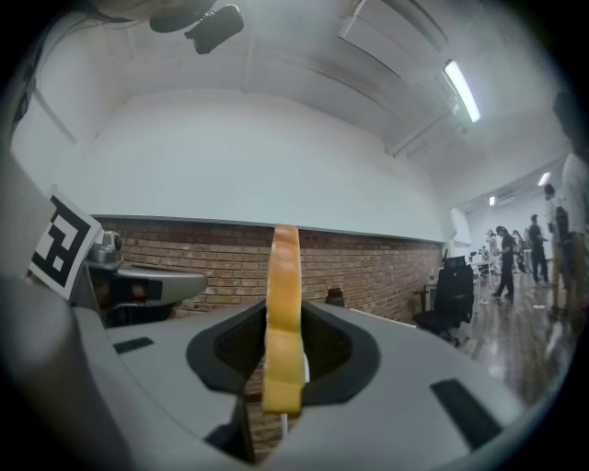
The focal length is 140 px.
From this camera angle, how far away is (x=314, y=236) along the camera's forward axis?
113.7 centimetres

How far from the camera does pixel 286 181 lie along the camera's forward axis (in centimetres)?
102.1

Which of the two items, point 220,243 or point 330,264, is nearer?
point 220,243

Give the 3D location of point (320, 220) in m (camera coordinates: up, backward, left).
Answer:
(0.109, -1.035, -0.221)

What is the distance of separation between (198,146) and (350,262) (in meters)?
1.606

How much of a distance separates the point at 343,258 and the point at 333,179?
0.720 metres

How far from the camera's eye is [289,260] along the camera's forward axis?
107 millimetres

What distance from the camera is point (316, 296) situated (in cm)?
102.6

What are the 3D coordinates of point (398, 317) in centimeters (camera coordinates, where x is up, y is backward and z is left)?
(-99.3, -127.3, -127.0)

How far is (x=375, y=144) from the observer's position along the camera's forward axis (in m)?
1.689

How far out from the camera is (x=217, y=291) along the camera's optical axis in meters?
0.824

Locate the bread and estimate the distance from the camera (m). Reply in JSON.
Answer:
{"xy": [283, 314], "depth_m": 0.093}

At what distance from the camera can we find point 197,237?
2.803 feet

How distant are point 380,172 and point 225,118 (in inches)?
72.26

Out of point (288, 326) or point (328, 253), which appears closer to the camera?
point (288, 326)

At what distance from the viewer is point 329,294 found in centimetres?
92.7

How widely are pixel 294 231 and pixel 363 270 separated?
1360mm

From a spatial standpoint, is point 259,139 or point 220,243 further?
point 259,139
